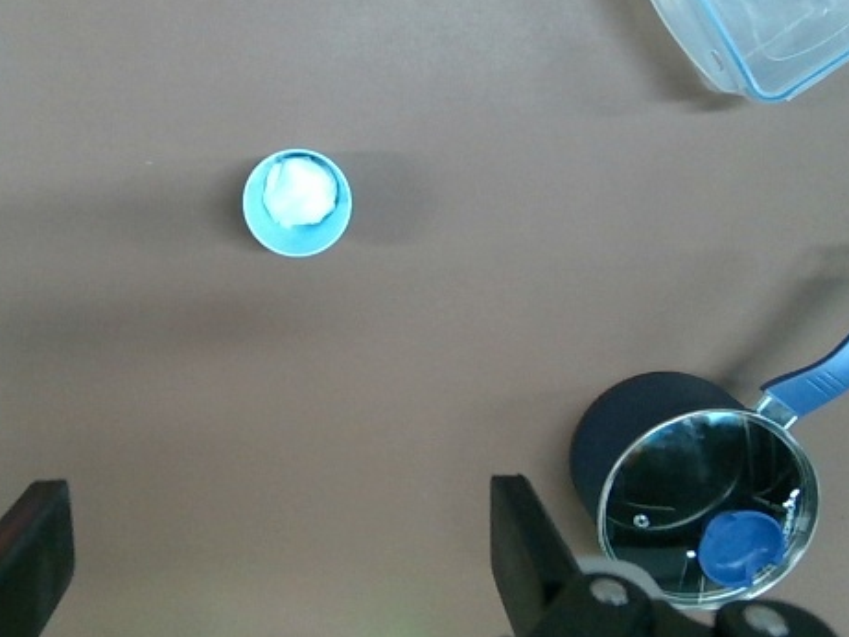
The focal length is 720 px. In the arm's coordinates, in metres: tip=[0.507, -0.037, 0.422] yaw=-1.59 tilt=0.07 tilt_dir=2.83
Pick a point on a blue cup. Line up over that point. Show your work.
Blue cup: pixel (302, 234)
Going straight down, the gripper lands at: (322, 205)
Gap right in the picture ≈ -0.015 m
Gap up in the picture ≈ -0.019 m
Picture right, in the arm's axes = (cos(yaw), sin(yaw)) = (cos(-1.59), sin(-1.59)) = (-0.019, -1.000)
Picture up, in the arm's axes = (-sin(yaw), cos(yaw)) = (1.000, -0.019)
Move = gap right × picture right + gap up × picture up = -0.015 × (-0.019, -1.000) + (-0.019) × (1.000, -0.019) = (-0.019, 0.015) m
Goal = tip + move = (0.507, -0.037) + (-0.019, 0.015) = (0.488, -0.022) m
Distance to move = √((-0.019)² + 0.015²) = 0.024 m
Lined up already (within 0.02 m)? 0.024 ≥ 0.02, so no
